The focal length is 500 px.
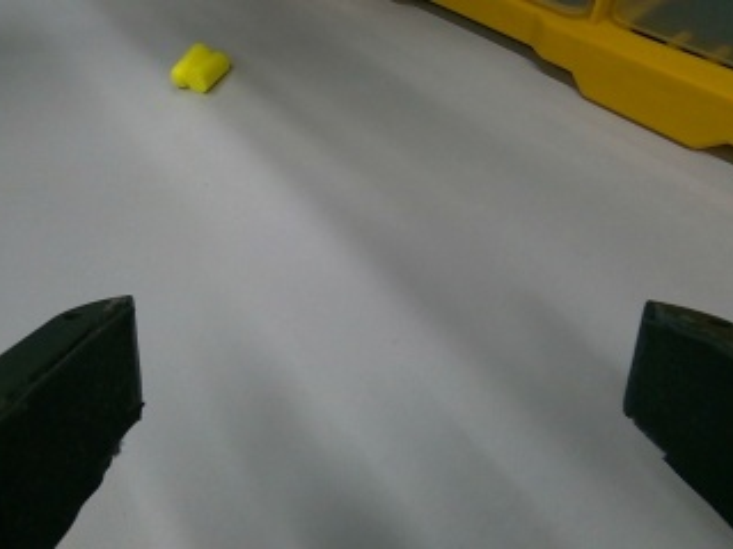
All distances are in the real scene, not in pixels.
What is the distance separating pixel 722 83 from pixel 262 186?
167 millimetres

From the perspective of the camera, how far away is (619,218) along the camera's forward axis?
17.4cm

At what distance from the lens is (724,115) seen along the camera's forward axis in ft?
0.592

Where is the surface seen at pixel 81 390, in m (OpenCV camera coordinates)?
(-0.039, 0.016, 0.066)

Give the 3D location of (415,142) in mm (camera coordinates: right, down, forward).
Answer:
(20, -54, 206)

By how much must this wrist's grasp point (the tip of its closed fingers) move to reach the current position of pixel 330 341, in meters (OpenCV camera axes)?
(-0.012, 0.015, 0.042)

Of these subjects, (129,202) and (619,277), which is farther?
(129,202)

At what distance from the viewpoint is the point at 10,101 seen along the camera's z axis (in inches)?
9.92

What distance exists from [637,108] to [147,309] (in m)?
0.200

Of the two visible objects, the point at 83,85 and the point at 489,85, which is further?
the point at 83,85

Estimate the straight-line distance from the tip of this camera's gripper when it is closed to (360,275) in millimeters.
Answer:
57

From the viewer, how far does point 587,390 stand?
14.1 cm

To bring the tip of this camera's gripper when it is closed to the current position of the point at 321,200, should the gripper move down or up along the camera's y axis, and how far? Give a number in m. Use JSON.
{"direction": "up", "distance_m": 0.035}

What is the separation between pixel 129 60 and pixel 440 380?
0.806 feet

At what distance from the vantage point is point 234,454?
13.6 centimetres

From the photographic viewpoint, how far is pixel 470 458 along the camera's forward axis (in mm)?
132

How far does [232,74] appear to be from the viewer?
0.249 m

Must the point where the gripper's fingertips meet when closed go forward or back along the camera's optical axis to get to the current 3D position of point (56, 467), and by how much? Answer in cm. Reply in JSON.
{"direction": "back", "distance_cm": 5.2}

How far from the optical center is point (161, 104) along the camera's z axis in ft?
0.785

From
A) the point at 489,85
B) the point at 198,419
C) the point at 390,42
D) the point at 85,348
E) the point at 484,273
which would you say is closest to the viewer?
the point at 85,348

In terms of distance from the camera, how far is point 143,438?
0.460 ft

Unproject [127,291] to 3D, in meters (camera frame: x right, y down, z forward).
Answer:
(-0.085, 0.006, 0.172)

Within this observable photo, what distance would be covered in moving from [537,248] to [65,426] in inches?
5.78

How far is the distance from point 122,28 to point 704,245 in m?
0.315

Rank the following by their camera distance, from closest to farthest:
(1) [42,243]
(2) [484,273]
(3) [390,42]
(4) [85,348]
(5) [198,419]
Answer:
(4) [85,348] < (5) [198,419] < (2) [484,273] < (1) [42,243] < (3) [390,42]

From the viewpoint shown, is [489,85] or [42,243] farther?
[489,85]

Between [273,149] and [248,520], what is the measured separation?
145 millimetres
